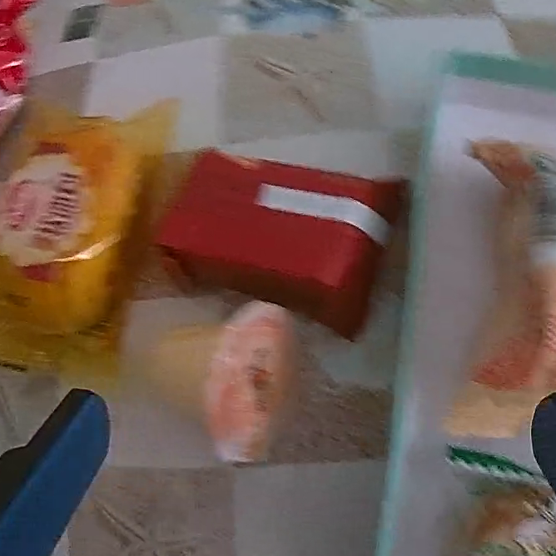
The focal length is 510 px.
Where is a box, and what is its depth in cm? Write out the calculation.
Location: (283, 230)
Opposite edges: (170, 194), (381, 262)
Size in the image = √((381 - 170)² + (262 - 194)²) = 222 px
Physical size ≈ 7.4 cm
Distance from the camera = focal length × physical size / size in the image = 510 × 7.4 / 222 = 17.0 cm
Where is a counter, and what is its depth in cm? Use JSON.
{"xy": [307, 56], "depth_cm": 21.4}
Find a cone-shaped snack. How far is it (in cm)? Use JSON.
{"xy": [240, 373], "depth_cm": 13.7}
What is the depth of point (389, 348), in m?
0.171
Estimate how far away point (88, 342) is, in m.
0.165
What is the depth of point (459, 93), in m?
0.191
